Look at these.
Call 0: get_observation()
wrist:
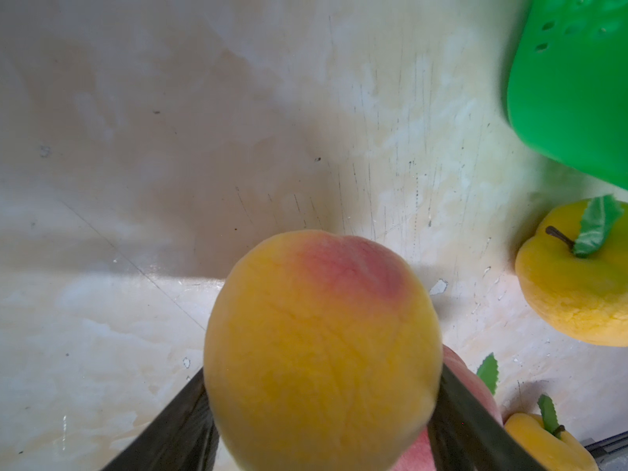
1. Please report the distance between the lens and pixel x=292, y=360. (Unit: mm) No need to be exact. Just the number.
66
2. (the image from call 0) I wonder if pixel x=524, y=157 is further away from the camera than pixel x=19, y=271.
Yes.
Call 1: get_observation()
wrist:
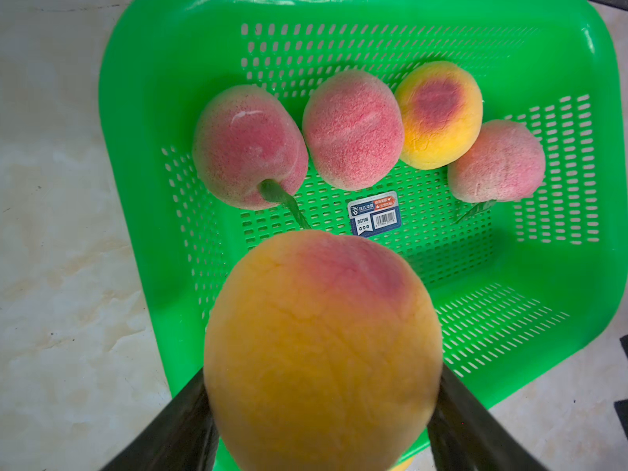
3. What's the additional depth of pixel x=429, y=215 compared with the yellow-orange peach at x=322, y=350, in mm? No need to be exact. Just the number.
203
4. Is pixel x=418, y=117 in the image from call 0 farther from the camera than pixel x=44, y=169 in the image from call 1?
No.
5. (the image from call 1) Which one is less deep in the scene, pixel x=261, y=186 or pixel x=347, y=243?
pixel x=347, y=243
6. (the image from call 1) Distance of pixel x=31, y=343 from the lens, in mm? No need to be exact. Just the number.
182
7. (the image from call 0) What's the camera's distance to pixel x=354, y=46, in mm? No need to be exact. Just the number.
98
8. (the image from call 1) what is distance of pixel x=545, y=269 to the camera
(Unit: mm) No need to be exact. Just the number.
269
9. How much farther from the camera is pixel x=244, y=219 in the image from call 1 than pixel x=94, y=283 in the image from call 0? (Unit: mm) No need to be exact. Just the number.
108
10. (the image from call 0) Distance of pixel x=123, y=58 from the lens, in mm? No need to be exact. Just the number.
81
